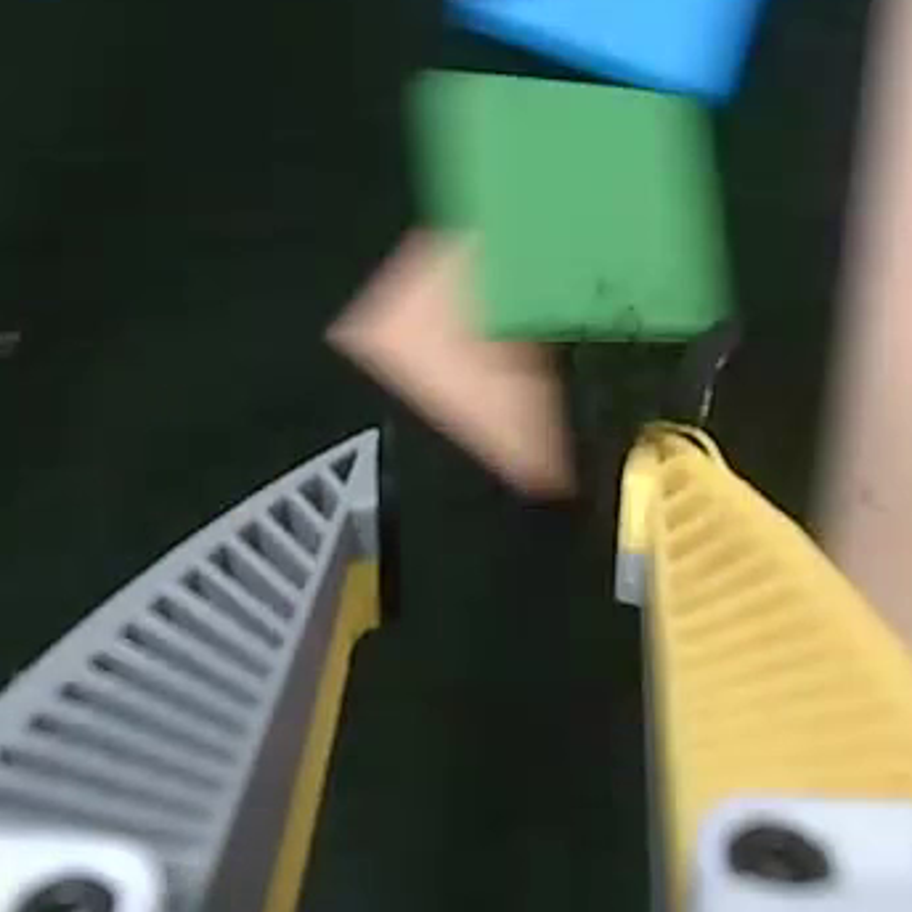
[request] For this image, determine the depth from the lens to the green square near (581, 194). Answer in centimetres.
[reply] 17.3 cm.
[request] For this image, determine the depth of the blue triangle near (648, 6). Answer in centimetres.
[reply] 18.5 cm.
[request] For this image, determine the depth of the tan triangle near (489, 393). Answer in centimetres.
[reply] 17.5 cm.
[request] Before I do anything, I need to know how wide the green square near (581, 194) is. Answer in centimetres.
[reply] 4.3 cm.
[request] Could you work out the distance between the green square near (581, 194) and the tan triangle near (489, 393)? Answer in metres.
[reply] 0.032 m.
